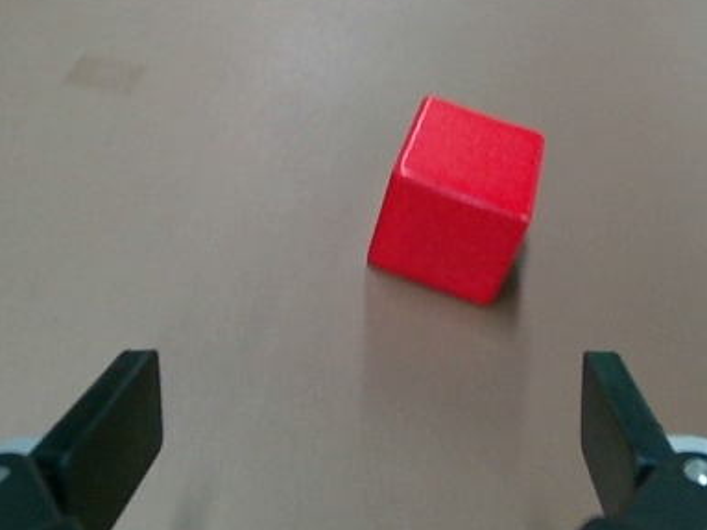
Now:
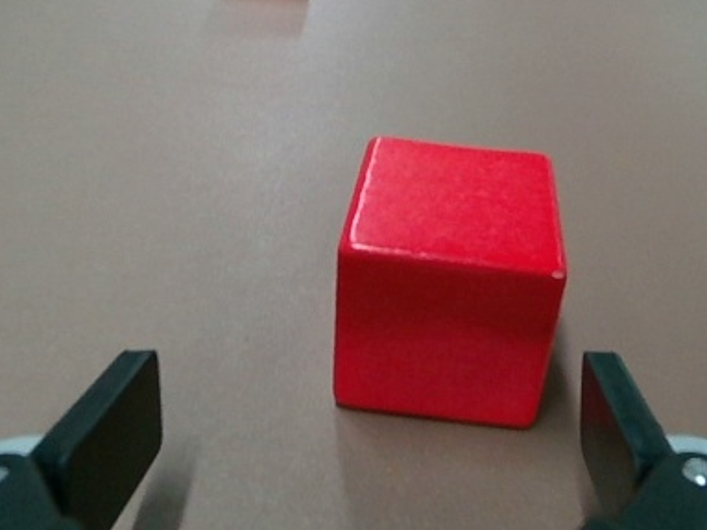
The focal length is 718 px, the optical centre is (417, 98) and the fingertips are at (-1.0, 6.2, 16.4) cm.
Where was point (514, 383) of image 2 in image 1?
[484, 274]
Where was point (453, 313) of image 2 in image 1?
[454, 225]
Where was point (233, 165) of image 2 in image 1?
[317, 81]
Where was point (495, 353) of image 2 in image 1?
[476, 255]
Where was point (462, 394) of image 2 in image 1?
[449, 274]
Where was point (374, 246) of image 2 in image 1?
[414, 175]
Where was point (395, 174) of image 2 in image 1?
[437, 127]
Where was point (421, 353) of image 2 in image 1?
[429, 245]
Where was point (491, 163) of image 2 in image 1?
[503, 132]
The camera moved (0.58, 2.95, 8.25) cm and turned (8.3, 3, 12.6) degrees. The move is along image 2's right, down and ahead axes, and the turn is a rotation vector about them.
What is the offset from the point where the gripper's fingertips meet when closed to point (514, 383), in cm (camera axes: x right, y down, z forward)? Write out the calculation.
In image 1: (484, 274)
Lens distortion: small
With the camera's turn undone = (484, 274) rotated by (-8.3, -3, -12.6) degrees = (499, 371)
Parallax in x = 499 − 514 = -15 px
Pixels from centre = 499 − 417 = 82 px
Depth = (focal length × move right − pixels from centre × move ahead) / parallax = (718 × 0.58 − 82 × 8.25) / (-15) = (416.44 − 676.5) / (-15) = -260.06 / (-15) = 17.3 cm
Right of the camera = (x − centre x) × depth / focal length = (514 − 417) × 17.3 / 718 = 2.3 cm
Down from the camera = (y − centre y) × depth / focal length = (383 − 98) × 17.3 / 718 = 6.9 cm
From the fingertips = (right, down, depth) − fingertips = (2.3, 6.9, 17.3) − (-1.0, 6.2, 16.4) = (3.3, 0.7, 0.9) cm
If I closed now, would that point be between the fingertips? maybe
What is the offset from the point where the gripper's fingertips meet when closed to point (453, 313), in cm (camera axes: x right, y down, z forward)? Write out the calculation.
In image 1: (454, 225)
Lens distortion: small
With the camera's turn undone = (454, 225) rotated by (-8.3, -3, -12.6) degrees = (457, 327)
Parallax in y = 327 − 313 = 14 px
Pixels from centre = 327 − 98 = 229 px
Depth = (focal length × move down − pixels from centre × move ahead) / parallax = (718 × 2.95 − 229 × 8.25) / 14 = (2118.1 − 1889.25) / 14 = 228.85 / 14 = 16.3 cm
Right of the camera = (x − centre x) × depth / focal length = (453 − 417) × 16.3 / 718 = 0.8 cm
Down from the camera = (y − centre y) × depth / focal length = (313 − 98) × 16.3 / 718 = 4.9 cm
From the fingertips = (right, down, depth) − fingertips = (0.8, 4.9, 16.3) − (-1.0, 6.2, 16.4) = (1.8, -1.3, -0.1) cm
If I closed now, would that point be between the fingertips? maybe
